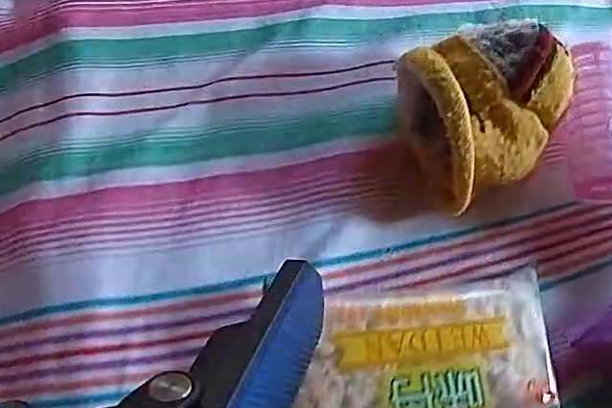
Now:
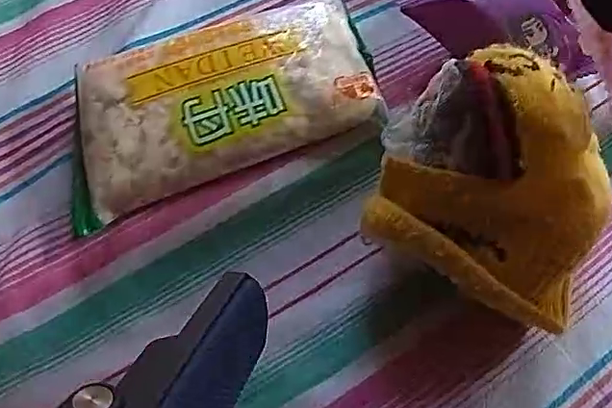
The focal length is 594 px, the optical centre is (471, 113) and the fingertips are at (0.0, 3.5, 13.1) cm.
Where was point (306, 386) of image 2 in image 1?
out of view
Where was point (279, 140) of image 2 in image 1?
out of view
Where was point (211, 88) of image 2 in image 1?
[420, 369]
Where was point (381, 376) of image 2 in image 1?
out of view
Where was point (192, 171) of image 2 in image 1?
out of view
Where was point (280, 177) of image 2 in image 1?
out of view
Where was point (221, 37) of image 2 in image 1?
[434, 311]
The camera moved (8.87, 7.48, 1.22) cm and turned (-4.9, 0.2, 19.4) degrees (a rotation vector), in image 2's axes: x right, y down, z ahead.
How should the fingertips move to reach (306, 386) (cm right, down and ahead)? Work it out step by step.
Same point in image 1: out of view, so can't triangulate
Depth by eye ≈ 14.9 cm
Right of the camera ≈ -4.6 cm
Down from the camera ≈ 7.6 cm
From the fingertips = (right, down, depth) - fingertips = (-4.6, 7.6, 14.9) - (0.0, 3.5, 13.1) = (-4.6, 4.1, 1.8) cm
Would the fingertips close on that exact spot? no
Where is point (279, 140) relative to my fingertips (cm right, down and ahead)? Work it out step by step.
Same point in image 1: out of view, so can't triangulate
Depth by eye ≈ 17.4 cm
Right of the camera ≈ -5.8 cm
Down from the camera ≈ 0.8 cm
From the fingertips = (right, down, depth) - fingertips = (-5.8, 0.8, 17.4) - (0.0, 3.5, 13.1) = (-5.8, -2.7, 4.3) cm
Would the fingertips close on that exact spot? no
